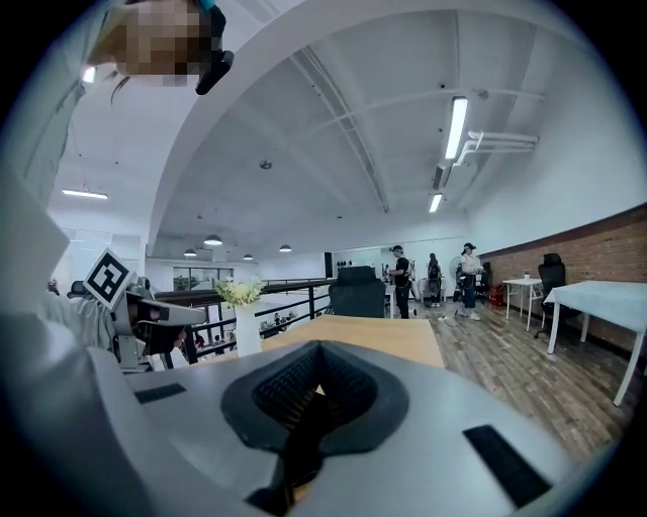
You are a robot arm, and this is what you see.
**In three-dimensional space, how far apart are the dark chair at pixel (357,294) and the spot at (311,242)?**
4.84 metres

